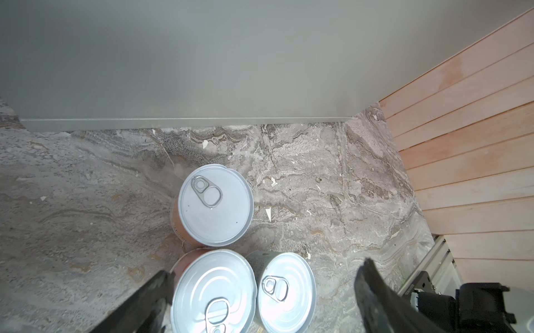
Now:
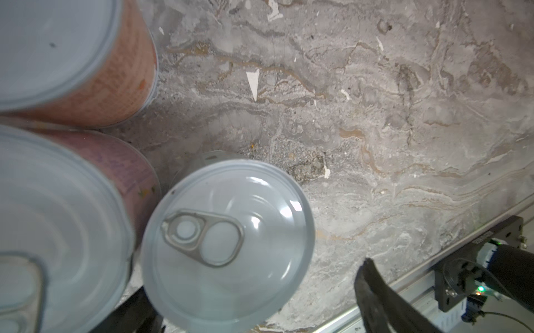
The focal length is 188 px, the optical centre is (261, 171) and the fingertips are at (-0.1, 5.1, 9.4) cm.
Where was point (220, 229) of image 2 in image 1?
[280, 283]
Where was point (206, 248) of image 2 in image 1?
[275, 292]
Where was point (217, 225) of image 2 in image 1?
[279, 282]
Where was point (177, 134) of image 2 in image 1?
[238, 243]
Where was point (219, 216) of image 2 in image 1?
[279, 277]
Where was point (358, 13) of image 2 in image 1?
[306, 176]
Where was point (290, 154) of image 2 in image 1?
[289, 247]
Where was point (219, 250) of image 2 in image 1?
[280, 293]
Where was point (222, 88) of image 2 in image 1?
[256, 218]
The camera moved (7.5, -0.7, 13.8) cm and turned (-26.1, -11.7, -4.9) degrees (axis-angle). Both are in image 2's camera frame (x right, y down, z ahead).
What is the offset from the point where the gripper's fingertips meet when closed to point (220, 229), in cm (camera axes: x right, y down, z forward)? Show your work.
Match in image 1: (280, 283)
Lens distortion: small
With the camera's turn undone = (280, 283) rotated by (26.1, 11.7, 4.9) degrees = (310, 191)
Shift in x = 310 − 220 = 90 px
Pixels from centre = 310 − 261 = 49 px
Depth = (focal length × move right − pixels from centre × move ahead) ÷ shift = (188 × 7.5 − 49 × 13.8) ÷ 90 = (1410 − 676.2) ÷ 90 = 733.8 ÷ 90 = 8.2 cm
Right of the camera = (x − centre x) × depth ÷ focal length = (220 − 261) × 8.2 ÷ 188 = -1.8 cm
Down from the camera = (y − centre y) × depth ÷ focal length = (229 − 171) × 8.2 ÷ 188 = 2.5 cm
Offset = (right, down, depth) − fingertips = (-1.8, 2.5, 8.2) − (-0.1, 5.1, 9.4) = (-1.7, -2.6, -1.2) cm
Between the fingers? no
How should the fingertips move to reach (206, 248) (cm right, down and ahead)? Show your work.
Match in image 1: (275, 292)
Lens distortion: small
With the camera's turn undone = (275, 292) rotated by (26.1, 11.7, 4.9) degrees = (304, 197)
Shift in x = 304 − 206 = 98 px
Pixels from centre = 304 − 261 = 43 px
Depth = (focal length × move right − pixels from centre × move ahead) ÷ shift = (188 × 7.5 − 43 × 13.8) ÷ 98 = (1410 − 593.4) ÷ 98 = 816.6 ÷ 98 = 8.3 cm
Right of the camera ≈ -2.5 cm
Down from the camera ≈ 3.2 cm
Offset = (right, down, depth) − fingertips = (-2.5, 3.2, 8.3) − (-0.1, 5.1, 9.4) = (-2.4, -1.9, -1.1) cm
Between the fingers? no
